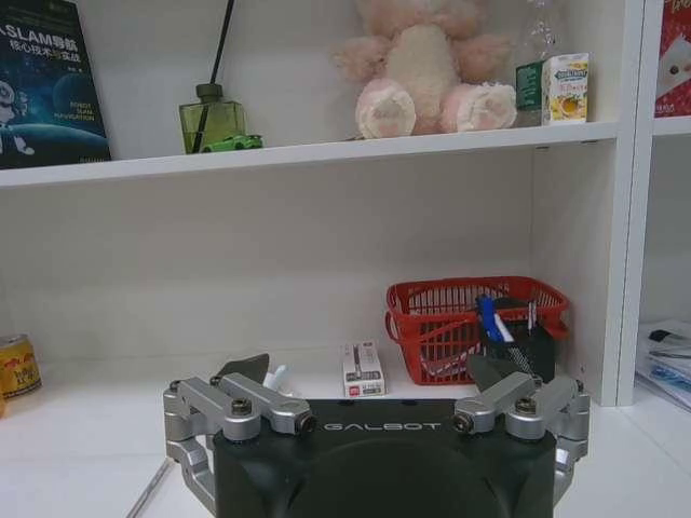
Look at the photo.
(1) Where along the depth axis is the blue marker near (488, 319), counting from the camera? Answer in a sentence.
Solution: The blue marker near (488, 319) lies at roughly 53.1 cm from the camera.
(2) Give the depth of the spot at (559, 259) relative to the camera. Answer in a sentence.
Solution: Looking through the camera, the spot at (559, 259) is about 62.4 cm away.
(3) Guess how far the tiny green toy car near (232, 144) is from the lens. Answer in a sentence.
Solution: The tiny green toy car near (232, 144) is at a depth of 53.0 cm.
(4) Estimate the distance from the camera to the spot at (619, 418). Answer in a sentence.
Solution: From the lens, the spot at (619, 418) is about 50.6 cm away.
(5) Depth of the spot at (55, 188) from the viewer? Answer in a sentence.
Solution: The spot at (55, 188) appears at a camera distance of 71.3 cm.
(6) the depth at the spot at (306, 69)? Answer in a sentence.
Solution: The z-distance from the camera to the spot at (306, 69) is 67.8 cm.
